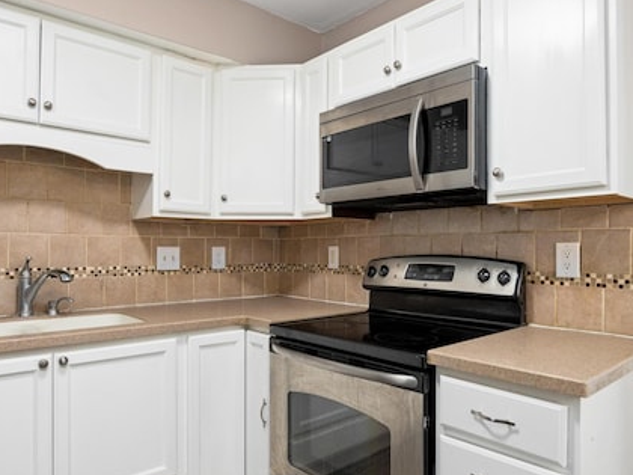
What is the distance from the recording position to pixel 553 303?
170cm

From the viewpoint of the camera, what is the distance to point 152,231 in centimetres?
245

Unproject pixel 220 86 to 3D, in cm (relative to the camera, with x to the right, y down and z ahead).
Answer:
(-47, -73, 236)

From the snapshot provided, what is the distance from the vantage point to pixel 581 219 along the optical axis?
1636 millimetres

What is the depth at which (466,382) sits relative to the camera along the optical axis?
49.7 inches

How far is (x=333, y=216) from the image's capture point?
2227mm

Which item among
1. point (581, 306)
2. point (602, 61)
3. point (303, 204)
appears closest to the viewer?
point (602, 61)

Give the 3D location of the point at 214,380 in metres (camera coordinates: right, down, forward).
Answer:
(-0.43, 0.61, 1.97)

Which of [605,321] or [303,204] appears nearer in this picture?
[605,321]

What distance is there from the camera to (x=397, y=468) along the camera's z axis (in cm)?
138

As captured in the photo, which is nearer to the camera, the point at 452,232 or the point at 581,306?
the point at 581,306

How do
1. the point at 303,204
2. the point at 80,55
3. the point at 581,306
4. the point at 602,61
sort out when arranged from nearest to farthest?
the point at 602,61, the point at 581,306, the point at 80,55, the point at 303,204

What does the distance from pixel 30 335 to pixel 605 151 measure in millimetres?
1867

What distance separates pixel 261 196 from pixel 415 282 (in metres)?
0.85

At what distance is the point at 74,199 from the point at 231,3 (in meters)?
1.22

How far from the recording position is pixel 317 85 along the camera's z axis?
225 centimetres

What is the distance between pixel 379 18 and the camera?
2.45 metres

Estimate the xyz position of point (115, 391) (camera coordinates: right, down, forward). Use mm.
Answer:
(-740, 568, 1723)

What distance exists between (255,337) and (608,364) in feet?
4.29

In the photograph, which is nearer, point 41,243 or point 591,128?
point 591,128

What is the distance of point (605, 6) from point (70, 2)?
1.86 m

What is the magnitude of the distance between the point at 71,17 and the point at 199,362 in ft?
4.84

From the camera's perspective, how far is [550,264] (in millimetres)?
1713
